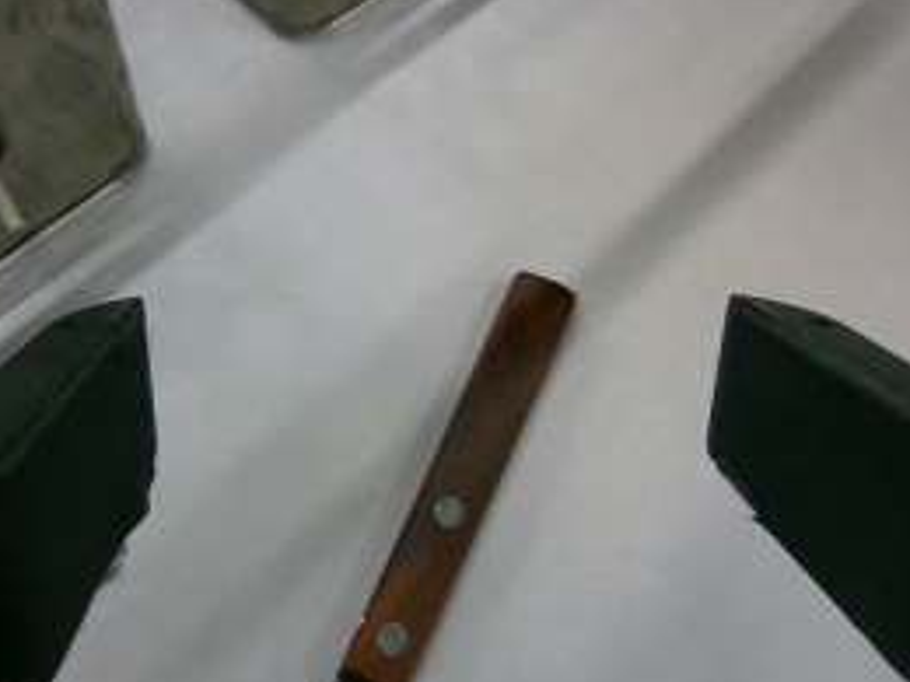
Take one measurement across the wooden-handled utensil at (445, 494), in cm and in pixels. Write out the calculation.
Physical size: about 1.5 cm
Opposite edges: (420, 483), (484, 511)
Size in the image = sqrt((484 - 420)^2 + (511 - 483)^2) = 70 px
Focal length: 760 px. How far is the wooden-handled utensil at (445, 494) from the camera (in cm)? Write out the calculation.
Distance = focal length * physical size / size in the image = 760 * 1.5 / 70 = 16.3 cm
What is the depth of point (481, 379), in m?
0.17
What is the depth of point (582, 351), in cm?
18.3
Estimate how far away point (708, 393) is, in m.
0.18
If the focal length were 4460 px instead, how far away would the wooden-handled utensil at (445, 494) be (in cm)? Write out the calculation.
Distance = focal length * physical size / size in the image = 4460 * 1.5 / 70 = 95.6 cm
